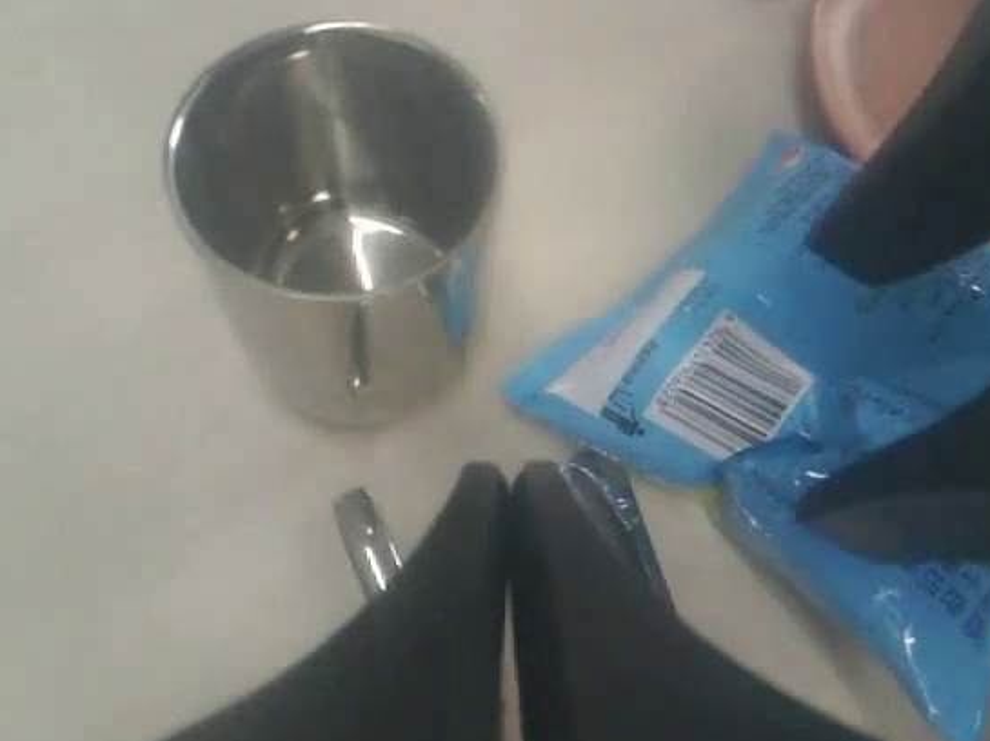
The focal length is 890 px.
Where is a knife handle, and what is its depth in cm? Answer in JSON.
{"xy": [360, 538], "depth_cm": 21.8}
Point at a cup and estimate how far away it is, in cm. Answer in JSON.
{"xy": [338, 220], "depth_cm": 23.7}
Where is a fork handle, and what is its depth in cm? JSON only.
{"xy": [600, 484], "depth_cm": 22.8}
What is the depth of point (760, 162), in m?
0.26
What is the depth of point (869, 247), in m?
0.21
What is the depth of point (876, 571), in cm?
19.8
